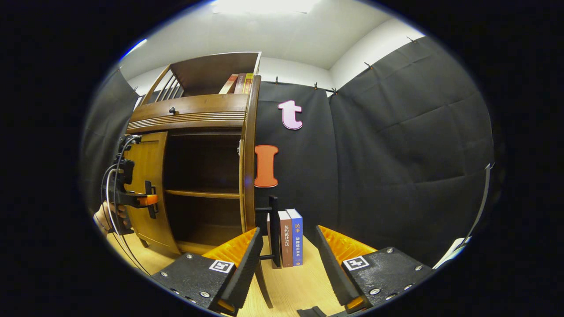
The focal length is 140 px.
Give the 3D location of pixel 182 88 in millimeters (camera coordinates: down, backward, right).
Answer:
(-646, -738, -790)

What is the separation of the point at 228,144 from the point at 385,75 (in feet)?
3.607

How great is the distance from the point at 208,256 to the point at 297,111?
116.8 cm

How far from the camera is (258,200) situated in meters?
0.901

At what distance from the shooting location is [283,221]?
0.444 meters

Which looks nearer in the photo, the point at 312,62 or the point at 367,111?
the point at 367,111

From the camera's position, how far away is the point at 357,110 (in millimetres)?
890

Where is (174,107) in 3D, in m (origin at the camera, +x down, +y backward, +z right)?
(-0.232, -0.371, -0.408)

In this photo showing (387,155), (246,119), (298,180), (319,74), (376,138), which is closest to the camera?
(246,119)

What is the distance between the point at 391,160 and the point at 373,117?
35.0 cm

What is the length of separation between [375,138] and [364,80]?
555mm

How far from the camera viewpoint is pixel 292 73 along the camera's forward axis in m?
1.791

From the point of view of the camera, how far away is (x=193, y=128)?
38.6 centimetres

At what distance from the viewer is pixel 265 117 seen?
1013mm

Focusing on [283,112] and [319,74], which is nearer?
[283,112]

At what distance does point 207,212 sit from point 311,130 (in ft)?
3.308

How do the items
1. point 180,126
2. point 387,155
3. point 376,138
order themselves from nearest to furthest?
point 180,126 < point 387,155 < point 376,138

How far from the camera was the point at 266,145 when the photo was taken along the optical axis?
96.8 centimetres

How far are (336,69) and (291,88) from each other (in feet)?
4.847

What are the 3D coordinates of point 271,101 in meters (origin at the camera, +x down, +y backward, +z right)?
(-0.569, -1.060, -0.102)

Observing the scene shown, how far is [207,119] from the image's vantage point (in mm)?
395

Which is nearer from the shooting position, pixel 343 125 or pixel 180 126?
pixel 180 126

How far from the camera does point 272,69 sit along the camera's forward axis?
1.744 meters
